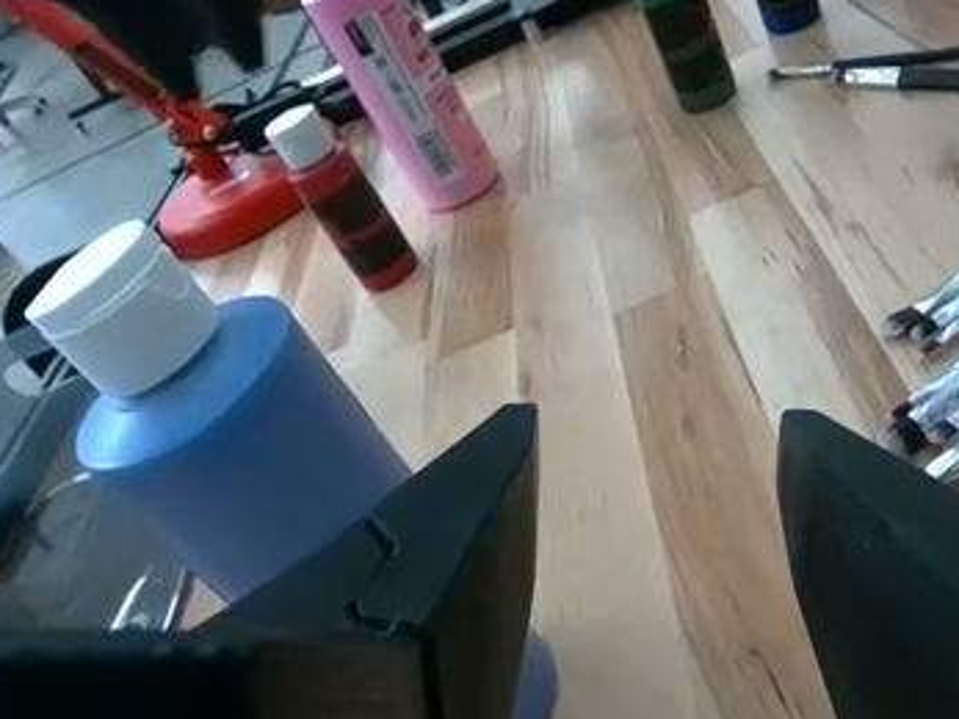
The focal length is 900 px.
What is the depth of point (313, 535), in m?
0.18
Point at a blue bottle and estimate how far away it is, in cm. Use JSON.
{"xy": [233, 441], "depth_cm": 16.6}
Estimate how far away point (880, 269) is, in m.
0.33
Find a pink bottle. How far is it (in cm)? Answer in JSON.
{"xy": [355, 4], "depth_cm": 44.9}
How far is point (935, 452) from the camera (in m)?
0.26
